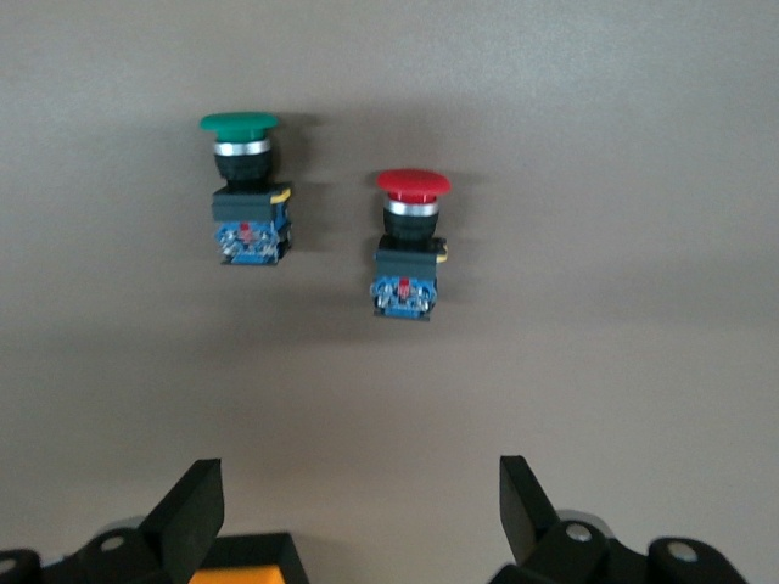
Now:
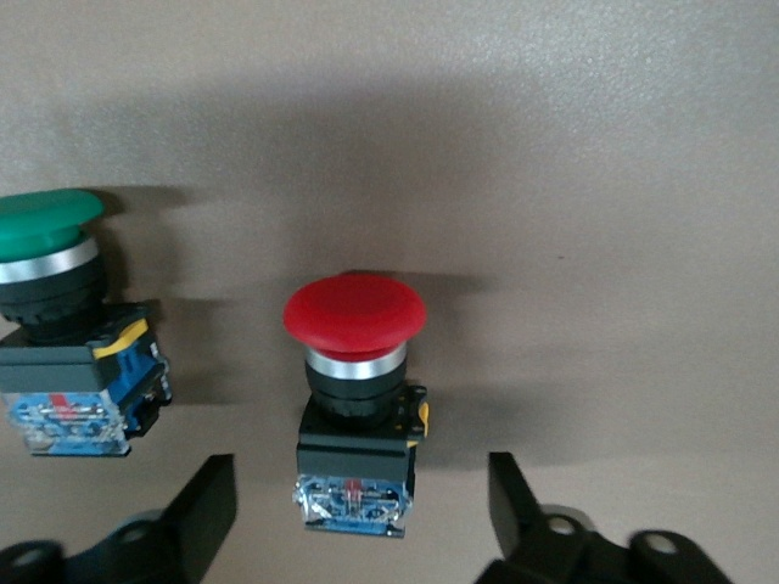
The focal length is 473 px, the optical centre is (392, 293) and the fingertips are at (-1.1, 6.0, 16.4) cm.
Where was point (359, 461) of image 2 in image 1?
[409, 267]
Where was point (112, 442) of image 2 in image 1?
[270, 255]
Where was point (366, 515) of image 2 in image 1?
[410, 304]
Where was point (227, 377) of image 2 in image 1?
[326, 233]
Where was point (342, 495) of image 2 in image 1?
[397, 291]
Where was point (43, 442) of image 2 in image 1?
[229, 255]
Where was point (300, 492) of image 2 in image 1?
[374, 289]
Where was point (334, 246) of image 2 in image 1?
[399, 152]
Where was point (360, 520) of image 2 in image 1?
[406, 308]
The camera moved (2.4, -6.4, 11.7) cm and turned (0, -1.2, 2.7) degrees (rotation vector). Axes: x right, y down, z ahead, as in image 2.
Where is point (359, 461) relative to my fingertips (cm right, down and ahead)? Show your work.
Match in image 1: (409, 267)
Lens distortion: small
Corrected for the turn = (409, 267) rotated by (0, 1.2, -2.7) degrees = (418, 266)
Parallax in y = 266 − 461 = -195 px
Pixels from centre = 266 − 293 = -27 px
Depth = (focal length × move down − pixels from centre × move ahead) / parallax = (473 × (-6.4) − (-27) × 11.7) / (-195) = (-3027.2 − (-315.9)) / (-195) = -2711.3 / (-195) = 13.9 cm
Right of the camera = (x − centre x) × depth / focal length = (359 − 392) × 13.9 / 473 = -1.0 cm
Down from the camera = (y − centre y) × depth / focal length = (461 − 293) × 13.9 / 473 = 4.9 cm
Offset = (right, down, depth) − fingertips = (-1.0, 4.9, 13.9) − (-1.1, 6.0, 16.4) = (0.1, -1.1, -2.5) cm
If I closed now, would that point be between the fingertips? maybe
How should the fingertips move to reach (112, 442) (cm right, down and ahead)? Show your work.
Match in image 1: (270, 255)
Lens distortion: small
Corrected for the turn = (270, 255) rotated by (0, 1.2, -2.7) degrees = (279, 261)
Parallax in y = 261 − 442 = -181 px
Pixels from centre = 261 − 293 = -32 px
Depth = (focal length × move down − pixels from centre × move ahead) / parallax = (473 × (-6.4) − (-32) × 11.7) / (-181) = (-3027.2 − (-374.4)) / (-181) = -2652.8 / (-181) = 14.7 cm
Right of the camera = (x − centre x) × depth / focal length = (112 − 392) × 14.7 / 473 = -8.7 cm
Down from the camera = (y − centre y) × depth / focal length = (442 − 293) × 14.7 / 473 = 4.6 cm
Offset = (right, down, depth) − fingertips = (-8.7, 4.6, 14.7) − (-1.1, 6.0, 16.4) = (-7.6, -1.4, -1.7) cm
If I closed now, would that point be between the fingertips? no
